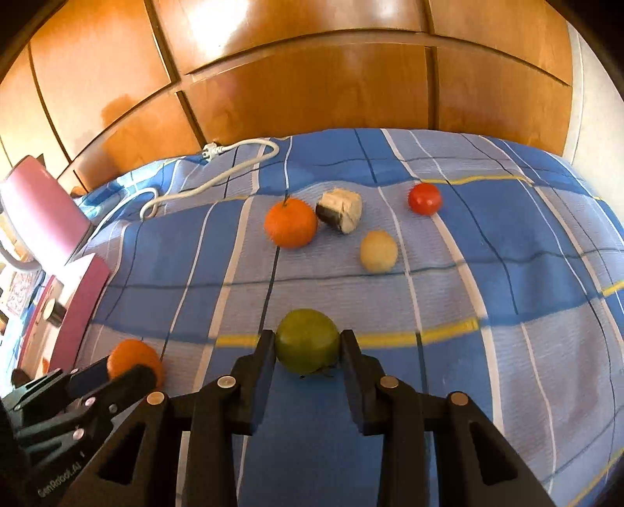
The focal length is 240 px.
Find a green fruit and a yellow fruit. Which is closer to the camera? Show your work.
Green fruit: pixel (307, 345), depth ≈ 10.5 cm
Yellow fruit: pixel (378, 250), depth ≈ 14.4 cm
Comparison: 10.5 < 14.4
Closer to the camera: green fruit
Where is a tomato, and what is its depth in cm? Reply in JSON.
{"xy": [425, 199], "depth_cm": 16.6}
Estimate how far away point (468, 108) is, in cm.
25.6
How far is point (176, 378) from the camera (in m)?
0.130
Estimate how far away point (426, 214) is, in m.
0.172
